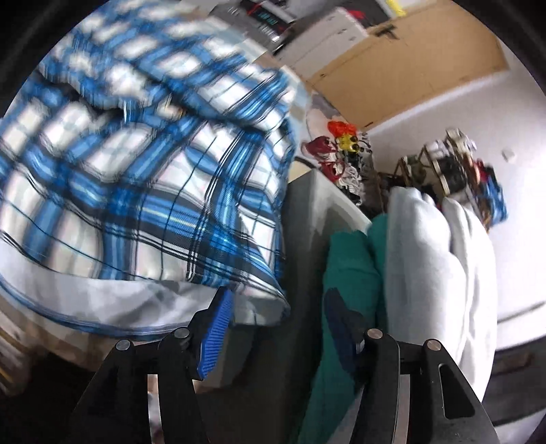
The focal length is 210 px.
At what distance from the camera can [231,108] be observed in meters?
0.200

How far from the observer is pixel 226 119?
0.204 metres

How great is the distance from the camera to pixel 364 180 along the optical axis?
1420mm

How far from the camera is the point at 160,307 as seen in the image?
13.1 centimetres

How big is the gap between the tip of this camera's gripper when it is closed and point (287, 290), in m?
0.067

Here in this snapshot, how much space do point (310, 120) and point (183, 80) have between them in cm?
136.1

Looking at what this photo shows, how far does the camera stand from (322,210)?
0.763 ft

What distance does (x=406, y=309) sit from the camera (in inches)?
4.28

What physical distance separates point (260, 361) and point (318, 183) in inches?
7.96

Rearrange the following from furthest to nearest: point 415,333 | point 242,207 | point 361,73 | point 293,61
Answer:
point 361,73
point 293,61
point 242,207
point 415,333

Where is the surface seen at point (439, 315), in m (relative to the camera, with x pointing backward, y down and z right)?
(-0.089, 0.045, 0.091)

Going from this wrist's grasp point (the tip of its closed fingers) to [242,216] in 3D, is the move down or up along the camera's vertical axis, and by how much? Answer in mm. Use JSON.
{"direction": "up", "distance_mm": 55}

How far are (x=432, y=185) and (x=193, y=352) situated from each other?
4.320ft

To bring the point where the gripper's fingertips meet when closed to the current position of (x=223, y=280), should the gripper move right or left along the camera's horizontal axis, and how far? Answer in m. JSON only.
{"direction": "left", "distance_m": 0.042}

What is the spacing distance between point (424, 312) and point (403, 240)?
0.058 meters

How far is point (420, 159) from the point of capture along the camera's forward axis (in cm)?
106.5

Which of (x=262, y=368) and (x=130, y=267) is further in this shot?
(x=262, y=368)

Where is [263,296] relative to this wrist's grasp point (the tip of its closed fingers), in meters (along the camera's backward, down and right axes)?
(-0.035, 0.012, -0.013)

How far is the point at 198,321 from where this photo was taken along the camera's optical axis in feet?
0.273

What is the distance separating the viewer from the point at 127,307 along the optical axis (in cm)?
11.8

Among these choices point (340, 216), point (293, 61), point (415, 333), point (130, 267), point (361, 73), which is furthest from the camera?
point (361, 73)

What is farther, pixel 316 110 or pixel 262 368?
pixel 316 110

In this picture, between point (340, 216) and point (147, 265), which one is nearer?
point (147, 265)

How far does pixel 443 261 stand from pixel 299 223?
5.87 inches

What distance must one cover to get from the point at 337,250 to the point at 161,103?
0.742 feet

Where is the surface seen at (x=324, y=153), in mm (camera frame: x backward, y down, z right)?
(-1118, -464, 260)

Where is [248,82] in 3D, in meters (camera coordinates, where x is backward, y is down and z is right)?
(-0.216, -0.195, -0.038)
